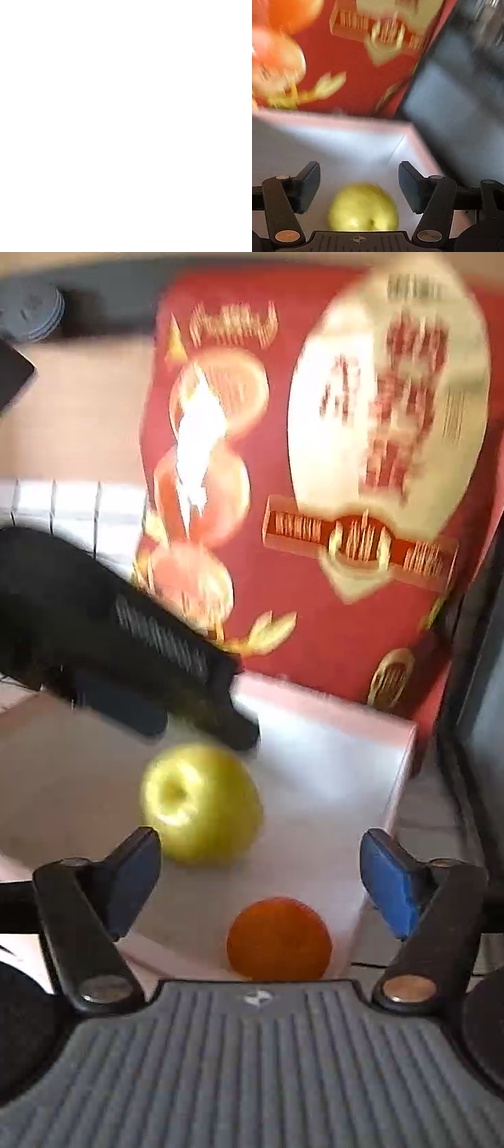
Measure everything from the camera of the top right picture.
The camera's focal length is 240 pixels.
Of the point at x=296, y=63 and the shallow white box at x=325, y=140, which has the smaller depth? the point at x=296, y=63
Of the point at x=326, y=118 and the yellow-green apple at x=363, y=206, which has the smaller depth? the yellow-green apple at x=363, y=206
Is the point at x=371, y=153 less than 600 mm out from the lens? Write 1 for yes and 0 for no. 1
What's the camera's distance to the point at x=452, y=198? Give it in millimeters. 86 mm
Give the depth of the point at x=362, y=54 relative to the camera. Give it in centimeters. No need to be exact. 24 cm
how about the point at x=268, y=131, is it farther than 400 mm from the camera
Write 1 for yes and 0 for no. 0
